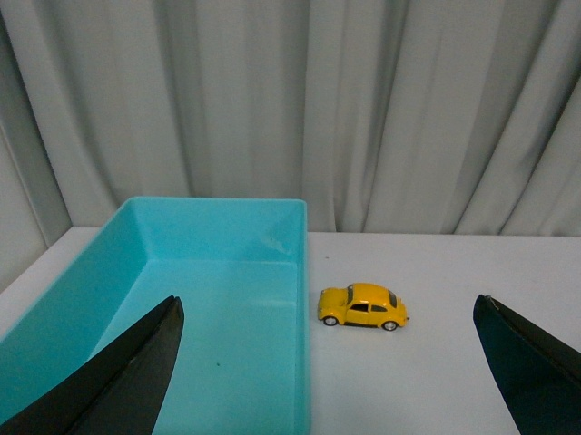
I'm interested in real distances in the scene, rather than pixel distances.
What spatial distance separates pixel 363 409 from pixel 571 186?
44.2cm

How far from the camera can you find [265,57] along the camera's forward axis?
434 mm

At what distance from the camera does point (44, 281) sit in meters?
0.486

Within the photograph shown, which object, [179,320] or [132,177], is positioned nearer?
[179,320]

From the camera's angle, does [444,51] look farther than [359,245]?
No

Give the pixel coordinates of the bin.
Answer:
(304,273)

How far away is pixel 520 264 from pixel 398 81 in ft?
1.058

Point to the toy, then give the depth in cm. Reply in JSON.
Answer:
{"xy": [363, 307], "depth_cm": 39.4}

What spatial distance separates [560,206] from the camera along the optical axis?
538 mm

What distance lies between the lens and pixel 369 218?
56.6 cm

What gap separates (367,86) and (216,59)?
0.187 metres

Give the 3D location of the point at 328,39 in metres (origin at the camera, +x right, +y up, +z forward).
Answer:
(0.043, 0.208, 0.409)

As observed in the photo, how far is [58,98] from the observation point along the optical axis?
455 millimetres

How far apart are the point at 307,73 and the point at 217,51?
110mm

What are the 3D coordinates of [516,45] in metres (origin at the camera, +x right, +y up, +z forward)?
(0.271, 0.212, 0.429)

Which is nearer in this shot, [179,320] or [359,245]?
[179,320]

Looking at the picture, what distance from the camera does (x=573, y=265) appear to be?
0.523 m

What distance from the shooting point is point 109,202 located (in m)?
0.552

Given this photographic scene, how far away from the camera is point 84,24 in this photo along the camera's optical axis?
425 mm
